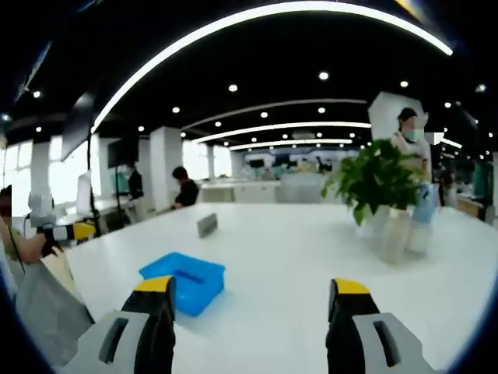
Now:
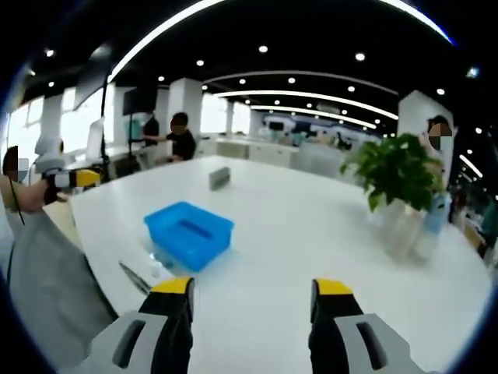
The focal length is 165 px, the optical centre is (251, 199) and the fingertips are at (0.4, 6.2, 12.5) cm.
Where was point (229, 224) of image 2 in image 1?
[220, 268]
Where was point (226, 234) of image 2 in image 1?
[218, 278]
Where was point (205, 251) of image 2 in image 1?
[200, 297]
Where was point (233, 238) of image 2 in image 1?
[226, 280]
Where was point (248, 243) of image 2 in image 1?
[242, 283]
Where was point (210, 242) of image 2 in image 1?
[204, 288]
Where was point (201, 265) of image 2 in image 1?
[198, 310]
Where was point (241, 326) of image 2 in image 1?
[243, 361]
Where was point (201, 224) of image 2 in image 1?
[194, 272]
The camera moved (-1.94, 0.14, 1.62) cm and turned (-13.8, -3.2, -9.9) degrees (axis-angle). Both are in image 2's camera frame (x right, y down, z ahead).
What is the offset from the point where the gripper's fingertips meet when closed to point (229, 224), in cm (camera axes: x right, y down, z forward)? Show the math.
Same point in image 1: (220, 268)
Lens distortion: small
With the camera's turn undone = (220, 268) rotated by (13.8, 3.2, 9.9) degrees = (224, 220)
Shift in x = 224 - 229 = -5 px, too small to triangulate
Depth ≈ 31.7 cm
Right of the camera = (x - centre x) * depth / focal length = (229 - 251) * 31.7 / 165 = -4.2 cm
Down from the camera = (y - centre y) * depth / focal length = (224 - 199) * 31.7 / 165 = 4.8 cm
Offset = (right, down, depth) - fingertips = (-4.2, 4.8, 31.7) - (0.4, 6.2, 12.5) = (-4.6, -1.4, 19.2) cm
If I closed now, would that point be between the fingertips? no
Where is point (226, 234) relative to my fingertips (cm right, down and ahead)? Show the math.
Same point in image 1: (218, 278)
Lens distortion: small
With the camera's turn undone = (218, 278) rotated by (13.8, 3.2, 9.9) degrees = (221, 228)
Shift in y = 228 - 234 = -6 px, too small to triangulate
Depth ≈ 29.9 cm
Right of the camera ≈ -4.7 cm
Down from the camera ≈ 6.6 cm
Offset = (right, down, depth) - fingertips = (-4.7, 6.6, 29.9) - (0.4, 6.2, 12.5) = (-5.1, 0.4, 17.4) cm
If I closed now, would that point be between the fingertips? no
